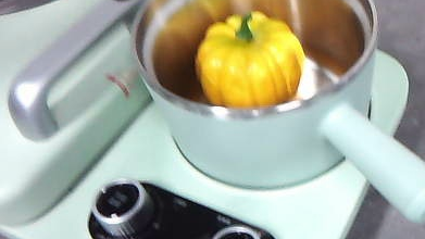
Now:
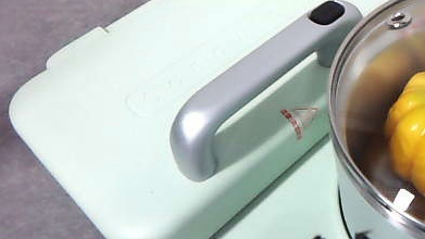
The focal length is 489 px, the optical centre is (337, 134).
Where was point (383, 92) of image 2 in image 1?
[186, 47]
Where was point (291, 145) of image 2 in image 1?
[122, 102]
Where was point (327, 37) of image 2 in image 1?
[130, 10]
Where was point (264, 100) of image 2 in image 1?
[89, 70]
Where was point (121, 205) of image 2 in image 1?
out of view
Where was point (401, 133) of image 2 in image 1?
[205, 70]
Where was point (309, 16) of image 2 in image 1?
out of view
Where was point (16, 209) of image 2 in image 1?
out of view
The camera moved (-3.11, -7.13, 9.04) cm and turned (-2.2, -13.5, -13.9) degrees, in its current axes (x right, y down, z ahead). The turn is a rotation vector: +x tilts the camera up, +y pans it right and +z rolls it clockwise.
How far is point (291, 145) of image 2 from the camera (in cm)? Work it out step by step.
Match in image 1: (122, 102)
Lens distortion: small
With the camera's turn undone = (122, 102) rotated by (2.2, 13.5, 13.9) degrees = (262, 52)
Shift in y = 52 - 145 = -93 px
Pixels from centre = 52 - 134 = -82 px
Depth = (focal length · move down - pixels from centre · move ahead) / shift = (489 · (-7.13) - (-82) · 9.04) / (-93) = (-3486.57 - (-741.28)) / (-93) = -2745.29 / (-93) = 29.5 cm
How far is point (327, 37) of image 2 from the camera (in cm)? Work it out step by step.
Match in image 1: (130, 10)
Lens distortion: small
With the camera's turn undone = (130, 10) rotated by (2.2, 13.5, 13.9) degrees = (288, -33)
Shift in y = -33 - 37 = -70 px
Pixels from centre = -33 - 134 = -167 px
Depth = (focal length · move down - pixels from centre · move ahead) / shift = (489 · (-7.13) - (-167) · 9.04) / (-70) = (-3486.57 - (-1509.68)) / (-70) = -1976.89 / (-70) = 28.2 cm
